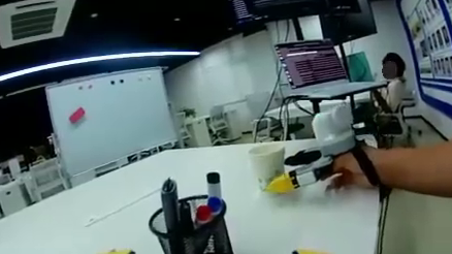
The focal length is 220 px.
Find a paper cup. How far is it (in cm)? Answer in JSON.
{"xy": [265, 157], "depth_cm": 39.1}
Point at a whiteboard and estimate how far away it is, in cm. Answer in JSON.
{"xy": [126, 121], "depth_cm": 139.7}
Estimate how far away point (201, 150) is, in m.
1.081
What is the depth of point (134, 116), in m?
1.444
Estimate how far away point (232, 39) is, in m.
5.113
